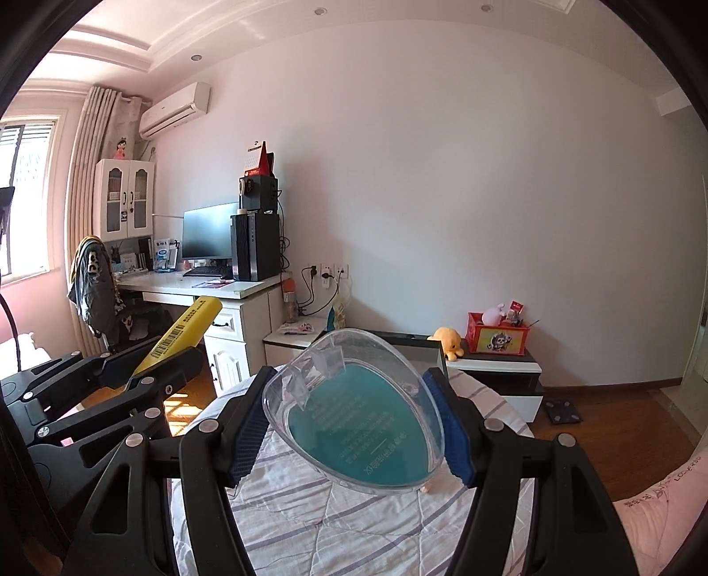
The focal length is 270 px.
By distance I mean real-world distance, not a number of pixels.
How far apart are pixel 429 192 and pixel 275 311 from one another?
1.10 meters

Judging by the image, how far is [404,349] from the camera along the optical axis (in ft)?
2.00

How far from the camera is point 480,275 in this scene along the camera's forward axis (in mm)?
1421

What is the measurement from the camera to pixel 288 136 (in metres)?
1.49

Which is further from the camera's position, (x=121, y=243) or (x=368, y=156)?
(x=121, y=243)

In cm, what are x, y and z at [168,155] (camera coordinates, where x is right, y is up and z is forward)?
(-159.0, 130.3, 175.3)

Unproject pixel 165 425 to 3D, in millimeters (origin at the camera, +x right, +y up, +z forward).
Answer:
(-69, -46, 78)

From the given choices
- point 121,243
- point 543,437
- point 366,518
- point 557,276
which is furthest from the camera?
point 121,243

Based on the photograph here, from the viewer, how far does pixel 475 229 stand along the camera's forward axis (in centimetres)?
137.2

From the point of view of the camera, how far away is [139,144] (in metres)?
1.77

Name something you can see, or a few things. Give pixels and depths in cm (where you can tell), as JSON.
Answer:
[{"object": "yellow plush", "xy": [447, 339]}, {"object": "highlighter", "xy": [183, 333], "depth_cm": 14.1}, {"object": "teal insert", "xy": [359, 421], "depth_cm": 9.7}, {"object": "red box", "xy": [498, 339], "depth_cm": 127.3}]

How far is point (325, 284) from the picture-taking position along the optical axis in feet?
5.38

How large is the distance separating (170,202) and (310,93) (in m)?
1.44

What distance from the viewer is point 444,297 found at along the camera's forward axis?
1502 millimetres

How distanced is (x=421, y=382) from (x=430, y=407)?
0.01 m

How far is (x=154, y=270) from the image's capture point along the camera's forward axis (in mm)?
1933

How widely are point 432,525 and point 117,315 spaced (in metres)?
1.84

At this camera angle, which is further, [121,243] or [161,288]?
[121,243]
